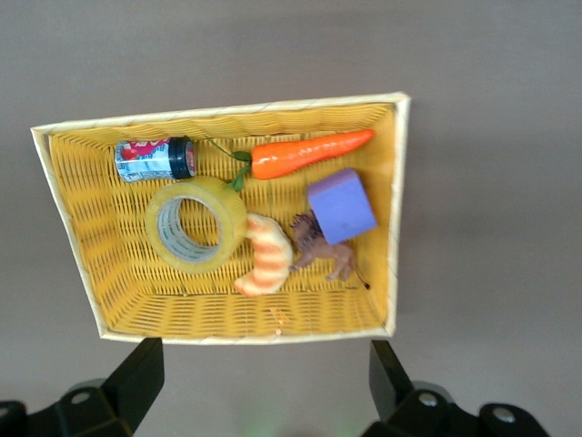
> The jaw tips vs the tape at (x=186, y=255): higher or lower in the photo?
The jaw tips are lower in the photo.
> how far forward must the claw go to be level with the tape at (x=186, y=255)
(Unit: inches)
Along where the gripper points, the separation between its tips and the tape at (x=186, y=255) is 10.3 inches.
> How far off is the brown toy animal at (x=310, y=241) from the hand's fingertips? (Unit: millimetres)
The distance from the fingertips to the brown toy animal at (x=310, y=241) is 277 millimetres.
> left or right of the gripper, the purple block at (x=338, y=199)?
Horizontally, the purple block at (x=338, y=199) is offset from the gripper to the right.
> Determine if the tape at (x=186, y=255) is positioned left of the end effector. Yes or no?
yes
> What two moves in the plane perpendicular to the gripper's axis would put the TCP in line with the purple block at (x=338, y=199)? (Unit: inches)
To center the purple block at (x=338, y=199) on the tool axis, the gripper moves 2.5 inches to the right and 2.2 inches up.
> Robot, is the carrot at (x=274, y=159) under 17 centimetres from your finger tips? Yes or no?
no
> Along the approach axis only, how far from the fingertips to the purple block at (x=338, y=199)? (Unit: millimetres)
Along the tool axis, the purple block at (x=338, y=199) sits beyond the tool tip by 233 millimetres.
